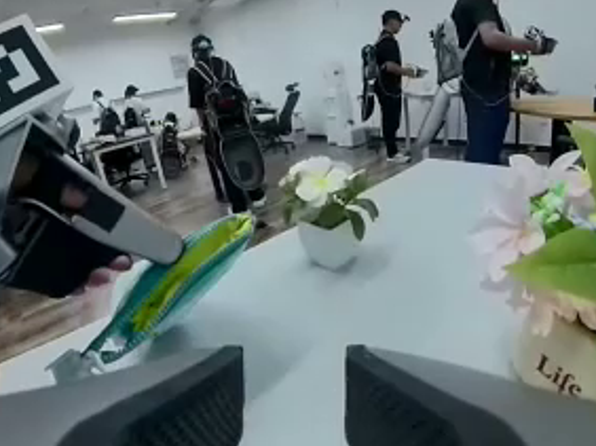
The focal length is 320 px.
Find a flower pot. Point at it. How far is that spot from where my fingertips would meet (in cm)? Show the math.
Where the fingertips would meet: at (273, 343), depth ≈ 10.7 cm
Flower pot: at (334, 248), depth ≈ 40.0 cm
Ahead = object depth − fingertip depth = 40.0 − 10.7 = 29.3 cm
Right of the fingertips ≈ 6.0 cm
Down from the fingertips ≈ 1.8 cm
Distance = √(ahead² + right² + down²) = √(29.3² + 6.0² + 1.8²) = 30.0 cm
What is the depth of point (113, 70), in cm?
514.6
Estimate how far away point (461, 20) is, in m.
1.38
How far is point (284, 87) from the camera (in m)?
5.38
